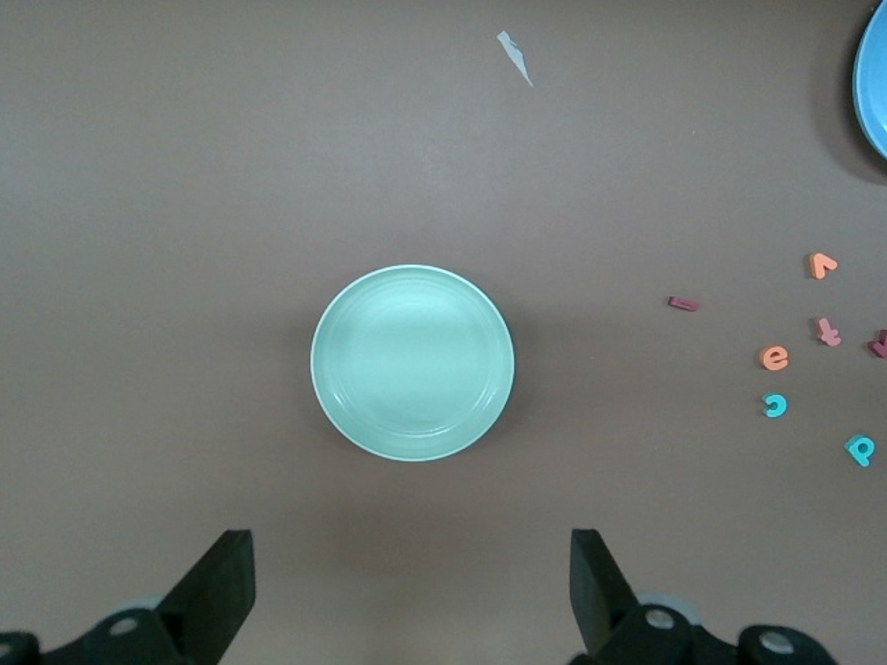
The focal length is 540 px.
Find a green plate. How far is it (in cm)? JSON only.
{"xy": [410, 349], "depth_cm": 53.6}
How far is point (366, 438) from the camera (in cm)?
54.0
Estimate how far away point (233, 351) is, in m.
0.541
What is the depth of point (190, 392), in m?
0.549
